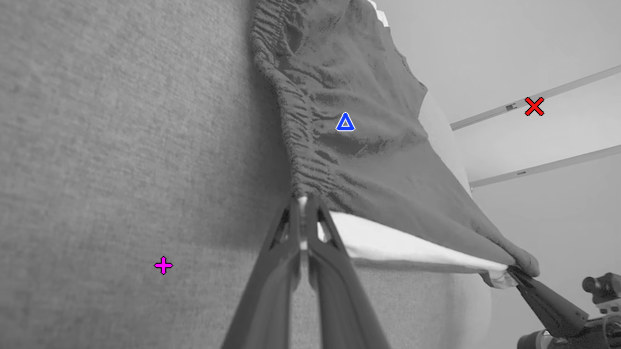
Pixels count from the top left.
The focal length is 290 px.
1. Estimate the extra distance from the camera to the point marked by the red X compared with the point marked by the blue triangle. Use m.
0.923m.
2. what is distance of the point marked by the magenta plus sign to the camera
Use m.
0.109m.
